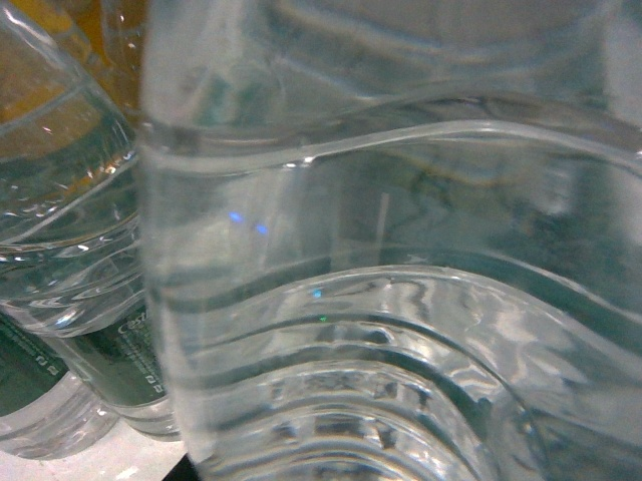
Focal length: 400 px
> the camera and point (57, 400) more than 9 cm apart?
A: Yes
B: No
A
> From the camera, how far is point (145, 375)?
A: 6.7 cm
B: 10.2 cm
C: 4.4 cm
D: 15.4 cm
D
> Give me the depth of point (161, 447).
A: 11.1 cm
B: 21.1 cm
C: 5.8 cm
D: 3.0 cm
B
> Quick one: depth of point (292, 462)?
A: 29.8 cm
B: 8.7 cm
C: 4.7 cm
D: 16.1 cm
B
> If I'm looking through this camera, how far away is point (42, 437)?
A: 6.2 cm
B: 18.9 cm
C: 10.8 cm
B
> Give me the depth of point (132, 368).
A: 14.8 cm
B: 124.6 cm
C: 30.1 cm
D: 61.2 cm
A
